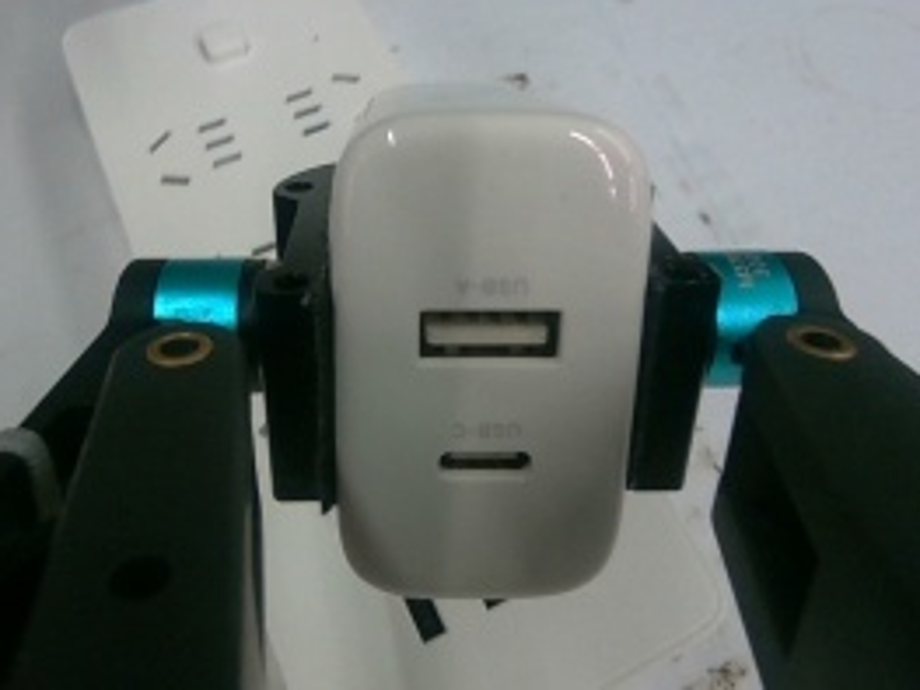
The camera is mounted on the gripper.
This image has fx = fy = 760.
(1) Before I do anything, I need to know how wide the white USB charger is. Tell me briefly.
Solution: 3.1cm
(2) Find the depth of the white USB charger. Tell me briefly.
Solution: About 7.9cm.
